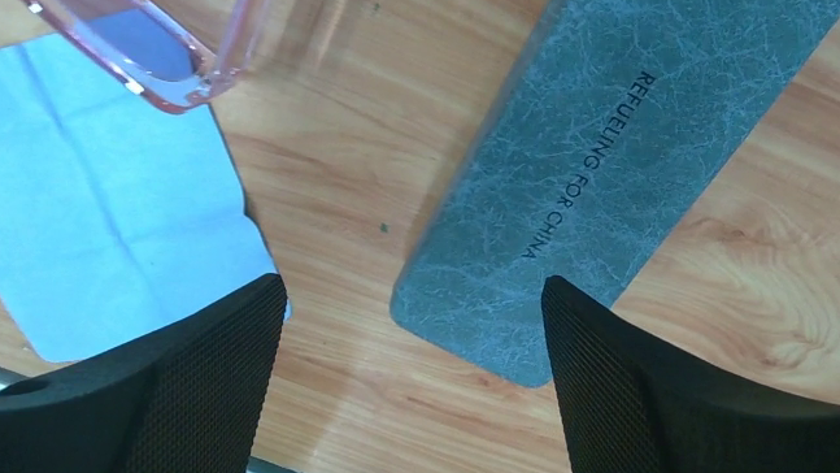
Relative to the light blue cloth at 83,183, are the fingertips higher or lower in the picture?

lower

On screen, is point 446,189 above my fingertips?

yes

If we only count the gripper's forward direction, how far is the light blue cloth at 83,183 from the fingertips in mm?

73 mm

